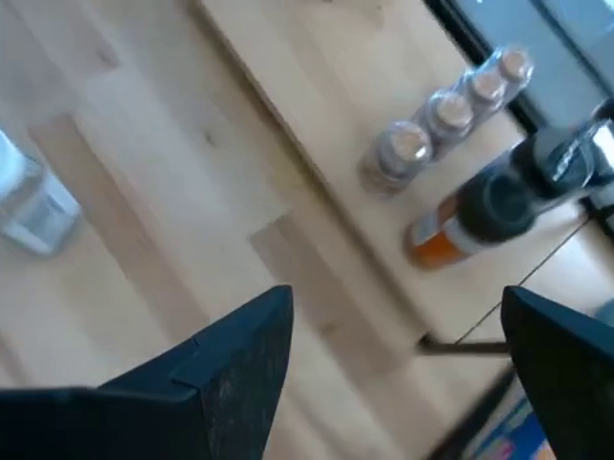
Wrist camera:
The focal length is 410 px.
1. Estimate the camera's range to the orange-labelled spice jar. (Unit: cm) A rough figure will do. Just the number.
23
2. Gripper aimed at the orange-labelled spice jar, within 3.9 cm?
No
